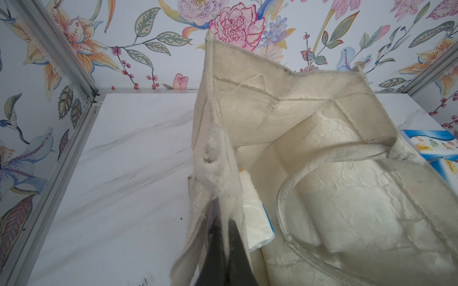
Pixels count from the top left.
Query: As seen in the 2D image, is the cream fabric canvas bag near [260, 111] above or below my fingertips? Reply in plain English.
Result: The cream fabric canvas bag near [260, 111] appears above the fingertips in the 2D image.
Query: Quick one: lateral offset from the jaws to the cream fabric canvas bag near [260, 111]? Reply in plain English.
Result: Best guess: 37mm right.
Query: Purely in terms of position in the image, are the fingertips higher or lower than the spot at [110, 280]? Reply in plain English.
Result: In the image, the fingertips appear higher than the spot at [110, 280].
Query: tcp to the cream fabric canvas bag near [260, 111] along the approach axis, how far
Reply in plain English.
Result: 110mm ahead.
